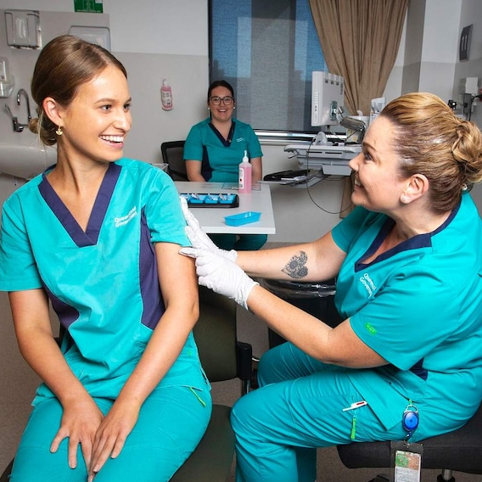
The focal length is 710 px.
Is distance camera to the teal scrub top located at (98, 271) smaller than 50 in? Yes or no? No
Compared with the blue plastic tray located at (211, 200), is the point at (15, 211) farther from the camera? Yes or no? No
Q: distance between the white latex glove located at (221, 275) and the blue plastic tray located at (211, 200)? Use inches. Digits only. 39.5
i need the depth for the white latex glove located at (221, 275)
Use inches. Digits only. 72.8
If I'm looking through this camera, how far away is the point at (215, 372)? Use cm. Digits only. 199.5
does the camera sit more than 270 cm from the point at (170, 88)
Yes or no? Yes
